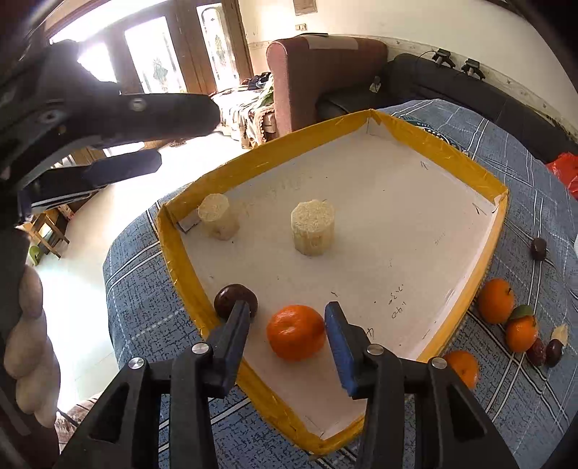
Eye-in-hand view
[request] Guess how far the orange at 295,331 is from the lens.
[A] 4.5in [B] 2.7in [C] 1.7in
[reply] A
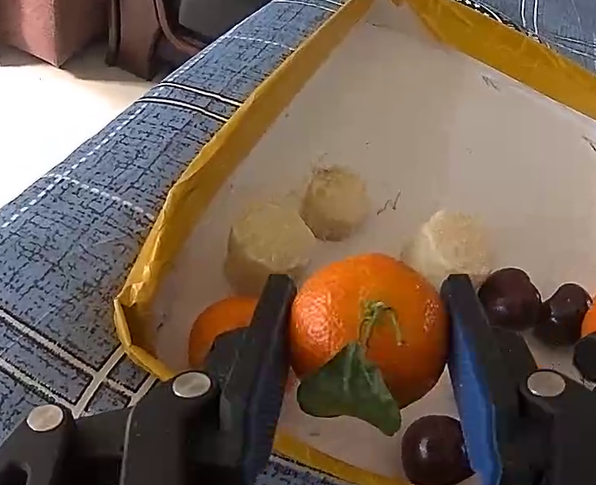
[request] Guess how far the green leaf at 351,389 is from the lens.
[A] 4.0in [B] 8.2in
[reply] A
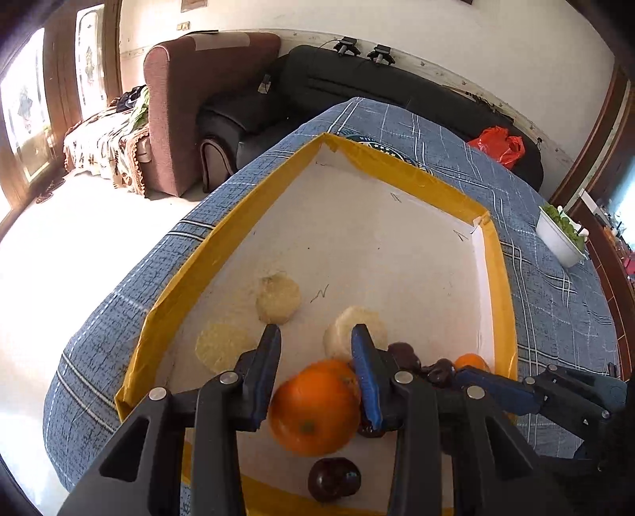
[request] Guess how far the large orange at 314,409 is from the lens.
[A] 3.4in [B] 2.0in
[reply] A
